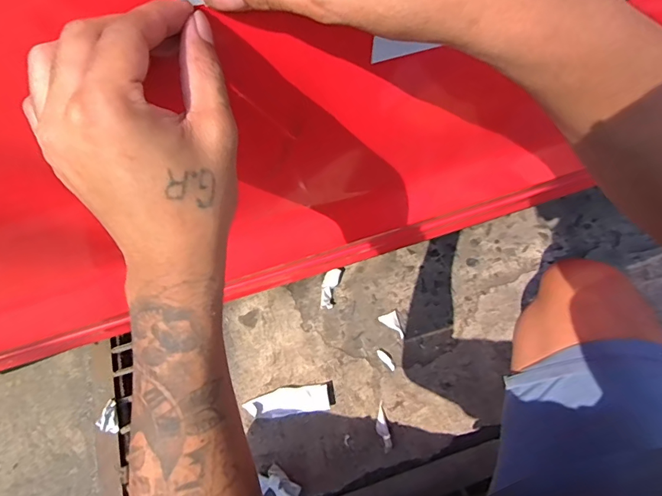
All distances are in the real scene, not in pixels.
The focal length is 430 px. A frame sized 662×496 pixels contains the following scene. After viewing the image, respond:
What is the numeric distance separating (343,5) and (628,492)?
49.8 centimetres

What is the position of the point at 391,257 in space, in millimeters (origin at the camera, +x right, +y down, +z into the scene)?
(116, 18, 849)

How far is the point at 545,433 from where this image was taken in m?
0.47

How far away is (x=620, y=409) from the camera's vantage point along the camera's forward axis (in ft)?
1.46

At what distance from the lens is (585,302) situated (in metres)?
0.51

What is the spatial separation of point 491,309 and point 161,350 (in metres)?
0.69

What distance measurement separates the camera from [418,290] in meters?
0.81

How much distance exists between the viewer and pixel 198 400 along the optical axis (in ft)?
0.71

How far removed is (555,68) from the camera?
0.18m

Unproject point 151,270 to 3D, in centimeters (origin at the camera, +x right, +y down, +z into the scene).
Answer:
(-8.5, 1.1, 19.9)

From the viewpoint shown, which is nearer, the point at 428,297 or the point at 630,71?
the point at 630,71

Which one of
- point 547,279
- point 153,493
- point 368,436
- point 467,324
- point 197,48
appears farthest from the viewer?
point 467,324

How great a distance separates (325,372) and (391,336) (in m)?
0.14

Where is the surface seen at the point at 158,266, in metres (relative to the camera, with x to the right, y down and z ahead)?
(-0.081, 0.009, 0.197)

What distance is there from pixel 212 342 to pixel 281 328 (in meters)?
0.57

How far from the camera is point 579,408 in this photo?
18.05 inches

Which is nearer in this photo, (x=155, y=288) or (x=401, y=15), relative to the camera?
(x=401, y=15)

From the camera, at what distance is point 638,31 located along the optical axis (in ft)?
0.61

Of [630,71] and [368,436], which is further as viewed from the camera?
[368,436]

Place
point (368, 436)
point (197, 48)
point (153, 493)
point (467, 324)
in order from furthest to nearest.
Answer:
point (467, 324), point (368, 436), point (153, 493), point (197, 48)

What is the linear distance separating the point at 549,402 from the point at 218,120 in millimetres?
463

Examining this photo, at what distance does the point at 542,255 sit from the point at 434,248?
7.86 inches

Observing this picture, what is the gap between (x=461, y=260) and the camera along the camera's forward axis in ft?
2.78
